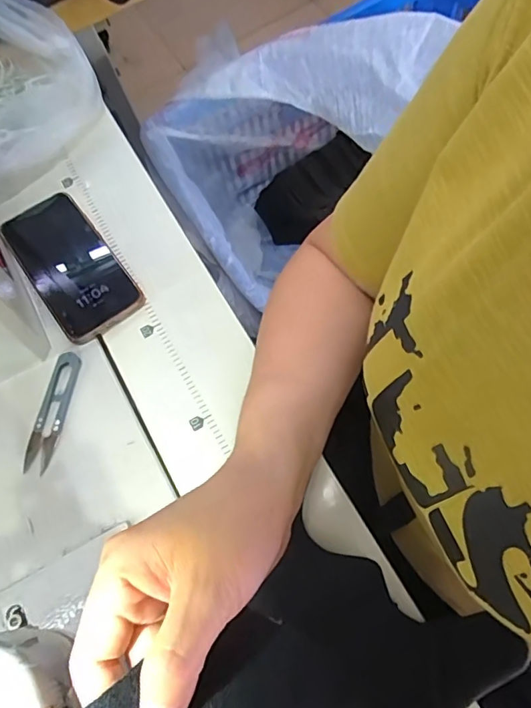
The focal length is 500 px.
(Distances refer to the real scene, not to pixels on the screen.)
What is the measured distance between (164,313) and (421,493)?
289 millimetres

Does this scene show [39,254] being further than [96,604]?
Yes

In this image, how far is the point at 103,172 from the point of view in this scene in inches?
21.15

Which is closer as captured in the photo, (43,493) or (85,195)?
(43,493)

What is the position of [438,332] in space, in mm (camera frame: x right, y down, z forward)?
(82, -10, 232)

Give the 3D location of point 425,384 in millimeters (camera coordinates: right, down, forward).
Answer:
(79, 15, 243)

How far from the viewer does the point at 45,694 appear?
0.194 metres

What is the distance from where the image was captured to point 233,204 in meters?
1.003

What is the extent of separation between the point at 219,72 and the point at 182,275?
45.6 centimetres

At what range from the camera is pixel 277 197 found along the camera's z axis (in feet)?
3.098

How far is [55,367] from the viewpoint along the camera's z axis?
431 millimetres

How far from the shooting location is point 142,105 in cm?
175.6

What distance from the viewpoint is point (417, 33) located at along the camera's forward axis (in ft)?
2.294

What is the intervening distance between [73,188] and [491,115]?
0.424 meters

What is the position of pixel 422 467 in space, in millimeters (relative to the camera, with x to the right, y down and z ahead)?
(82, 59, 254)

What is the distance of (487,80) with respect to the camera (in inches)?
8.51

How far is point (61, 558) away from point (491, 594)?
0.294 m

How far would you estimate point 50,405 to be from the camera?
42.2cm

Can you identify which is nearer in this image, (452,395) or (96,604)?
(96,604)

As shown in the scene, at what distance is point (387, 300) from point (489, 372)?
0.235 ft

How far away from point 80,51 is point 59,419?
402mm

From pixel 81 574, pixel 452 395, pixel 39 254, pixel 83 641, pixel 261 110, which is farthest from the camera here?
pixel 261 110

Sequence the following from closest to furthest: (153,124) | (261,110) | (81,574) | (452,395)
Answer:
(452,395), (81,574), (153,124), (261,110)
